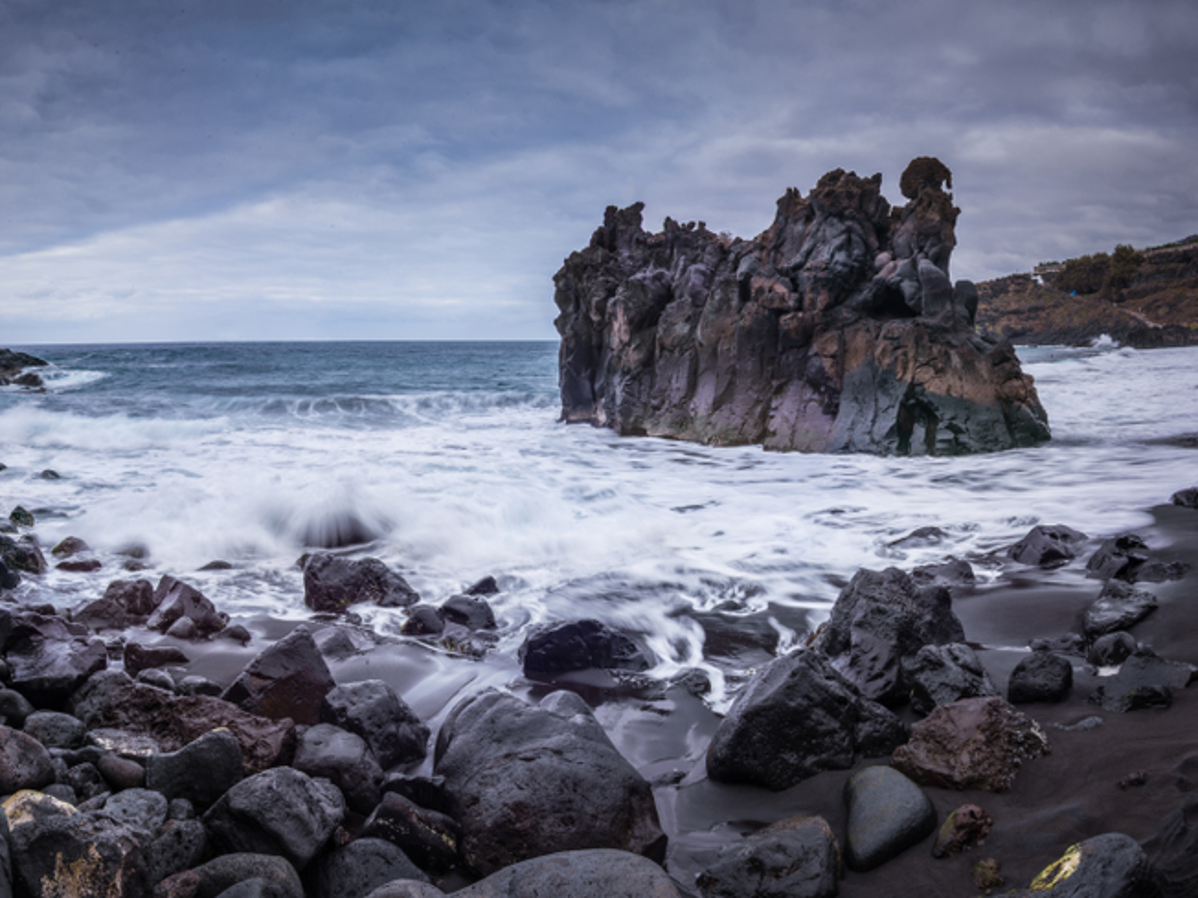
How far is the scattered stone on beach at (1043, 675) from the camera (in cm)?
412.9
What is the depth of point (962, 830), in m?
3.166
